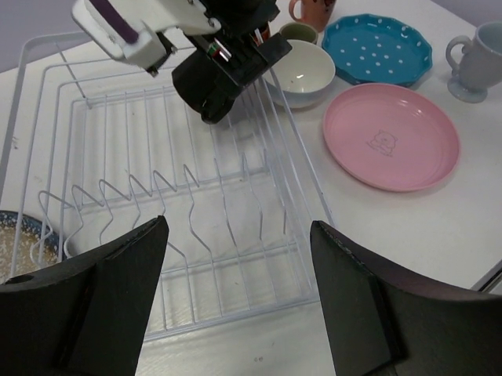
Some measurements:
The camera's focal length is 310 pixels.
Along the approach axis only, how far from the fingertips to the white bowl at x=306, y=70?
around 39.2 centimetres
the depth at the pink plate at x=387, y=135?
around 47.0 centimetres
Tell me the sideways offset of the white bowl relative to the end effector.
9.4 centimetres right
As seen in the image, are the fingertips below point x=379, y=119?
yes
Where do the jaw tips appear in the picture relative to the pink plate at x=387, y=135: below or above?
below
